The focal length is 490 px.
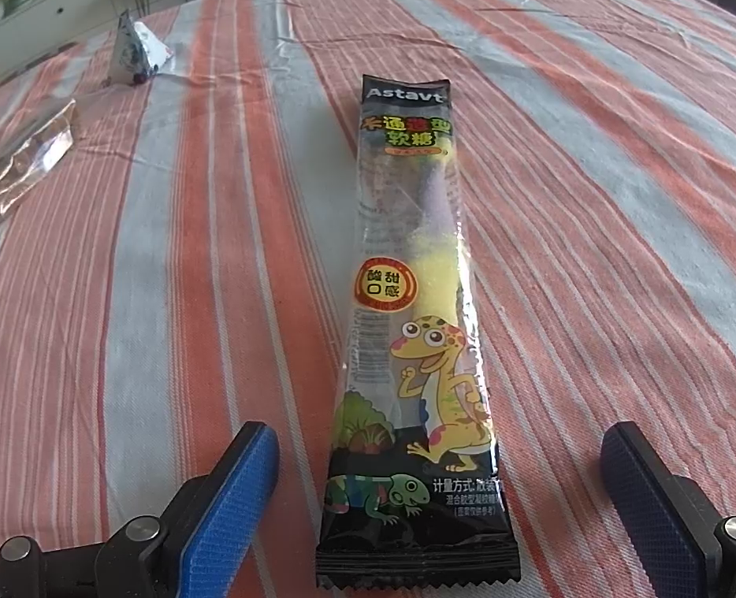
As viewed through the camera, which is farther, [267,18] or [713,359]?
[267,18]

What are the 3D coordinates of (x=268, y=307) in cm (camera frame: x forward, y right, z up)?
(15.5, -3.2, -0.3)

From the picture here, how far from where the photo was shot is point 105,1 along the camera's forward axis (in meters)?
1.977

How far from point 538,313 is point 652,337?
0.036 meters

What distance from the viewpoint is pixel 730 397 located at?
111 mm

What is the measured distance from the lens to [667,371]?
4.75 inches

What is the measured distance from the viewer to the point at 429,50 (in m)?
0.262

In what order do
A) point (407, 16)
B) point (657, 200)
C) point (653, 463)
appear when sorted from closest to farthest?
point (653, 463) < point (657, 200) < point (407, 16)

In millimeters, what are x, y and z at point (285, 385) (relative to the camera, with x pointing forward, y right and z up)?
(136, -24, -24)

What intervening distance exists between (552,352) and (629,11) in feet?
1.115

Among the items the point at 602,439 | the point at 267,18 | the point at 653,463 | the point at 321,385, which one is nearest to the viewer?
the point at 653,463

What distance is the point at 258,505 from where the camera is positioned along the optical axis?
104mm

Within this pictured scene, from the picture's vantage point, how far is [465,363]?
117 millimetres

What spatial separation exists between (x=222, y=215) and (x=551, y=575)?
167 millimetres

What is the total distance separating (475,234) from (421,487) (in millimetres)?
92

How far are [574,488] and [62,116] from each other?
0.310 metres

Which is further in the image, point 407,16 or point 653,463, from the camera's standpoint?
point 407,16

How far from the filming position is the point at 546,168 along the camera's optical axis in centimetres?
18.2

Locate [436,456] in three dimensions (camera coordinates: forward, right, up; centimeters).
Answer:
(10.4, 1.5, -3.5)

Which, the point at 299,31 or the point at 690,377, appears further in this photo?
the point at 299,31

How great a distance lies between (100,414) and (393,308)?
0.328ft

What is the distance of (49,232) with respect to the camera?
20.3 cm

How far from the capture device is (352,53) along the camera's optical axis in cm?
26.8
